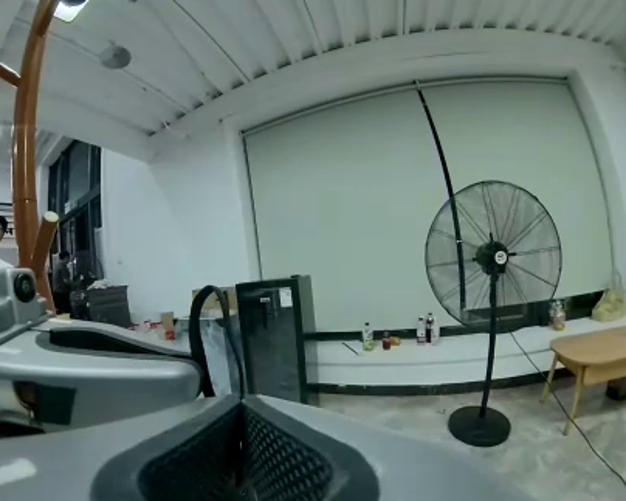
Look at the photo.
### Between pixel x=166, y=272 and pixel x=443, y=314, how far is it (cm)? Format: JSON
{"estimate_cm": 258.5}

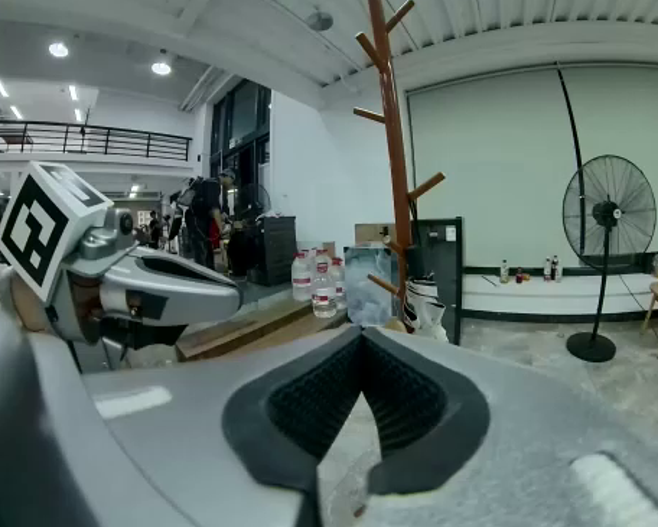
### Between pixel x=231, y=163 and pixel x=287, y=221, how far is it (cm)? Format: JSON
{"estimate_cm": 312.5}

